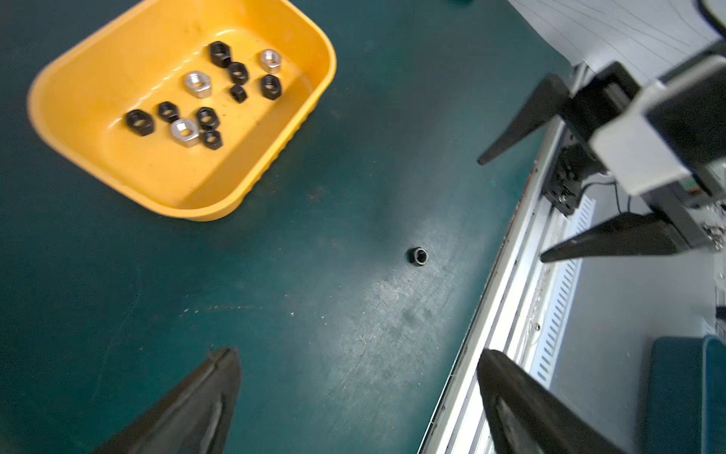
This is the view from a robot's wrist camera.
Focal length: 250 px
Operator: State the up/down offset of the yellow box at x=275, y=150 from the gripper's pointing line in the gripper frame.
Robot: Go 3.6 centimetres up.
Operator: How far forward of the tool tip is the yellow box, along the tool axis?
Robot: 17.5 centimetres ahead.
